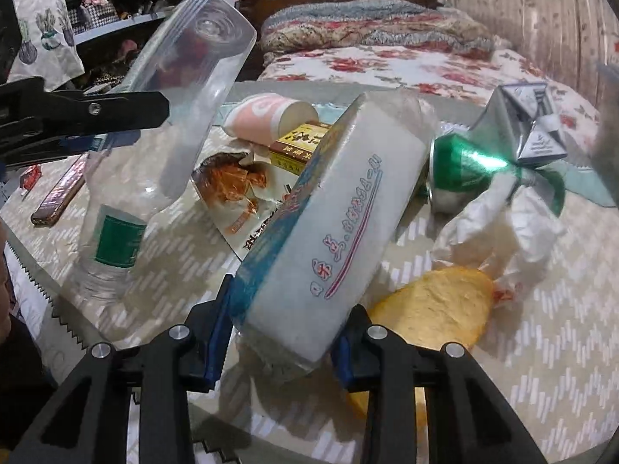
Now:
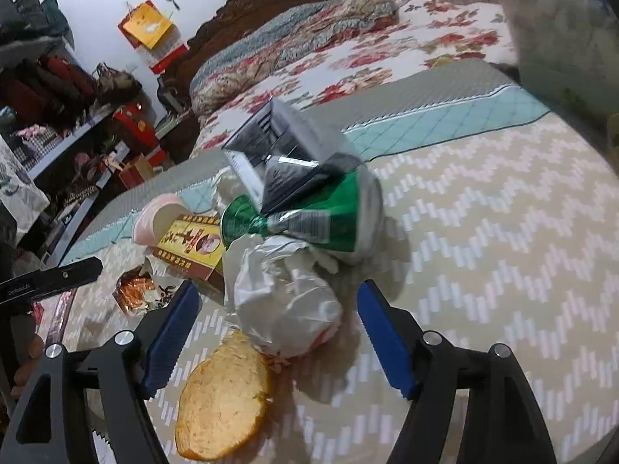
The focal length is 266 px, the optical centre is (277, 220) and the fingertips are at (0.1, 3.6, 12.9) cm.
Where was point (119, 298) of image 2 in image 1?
[201, 182]
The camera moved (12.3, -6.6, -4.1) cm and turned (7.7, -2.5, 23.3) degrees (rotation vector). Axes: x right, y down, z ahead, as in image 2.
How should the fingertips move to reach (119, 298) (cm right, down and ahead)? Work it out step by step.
Match in image 1: (201, 182)
Lens distortion: too large to triangulate
Depth by eye: about 24.7 cm
Right of the camera: about -17.4 cm
Down from the camera: about 8.7 cm
Offset = (right, down, depth) - fingertips = (-17.4, 8.7, 24.7) - (0.1, 3.6, 12.9) = (-17.5, 5.1, 11.8) cm
Between the fingers? no
